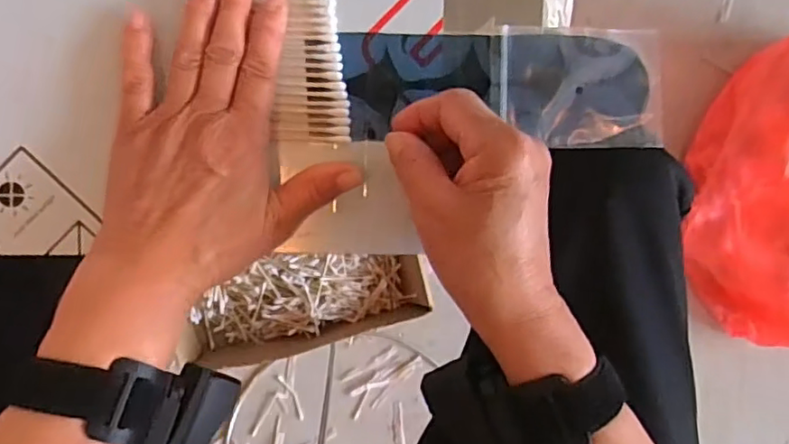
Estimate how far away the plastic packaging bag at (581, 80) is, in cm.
33.8
